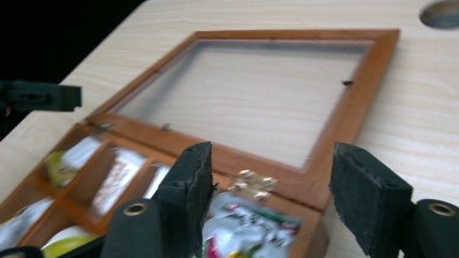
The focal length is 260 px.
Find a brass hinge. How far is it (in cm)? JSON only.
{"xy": [253, 186], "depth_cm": 15.1}
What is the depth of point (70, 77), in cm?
46.1
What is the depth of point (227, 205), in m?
0.153
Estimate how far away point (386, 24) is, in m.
0.264
